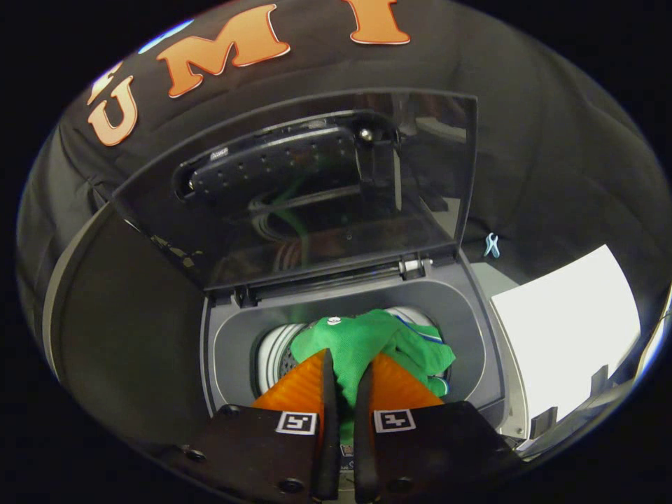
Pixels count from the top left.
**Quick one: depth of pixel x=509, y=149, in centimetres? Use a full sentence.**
In camera coordinates, pixel x=509, y=149 has a depth of 56.5 centimetres.

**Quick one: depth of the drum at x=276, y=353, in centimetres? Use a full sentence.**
In camera coordinates, the drum at x=276, y=353 has a depth of 30.4 centimetres.

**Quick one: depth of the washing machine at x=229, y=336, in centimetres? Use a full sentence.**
In camera coordinates, the washing machine at x=229, y=336 has a depth of 27.9 centimetres.

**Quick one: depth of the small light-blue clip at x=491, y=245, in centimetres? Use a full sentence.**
In camera coordinates, the small light-blue clip at x=491, y=245 has a depth of 100.6 centimetres.

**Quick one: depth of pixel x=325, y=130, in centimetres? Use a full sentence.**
In camera coordinates, pixel x=325, y=130 has a depth of 16.0 centimetres.

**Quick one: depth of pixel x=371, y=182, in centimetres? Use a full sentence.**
In camera coordinates, pixel x=371, y=182 has a depth of 20.1 centimetres.

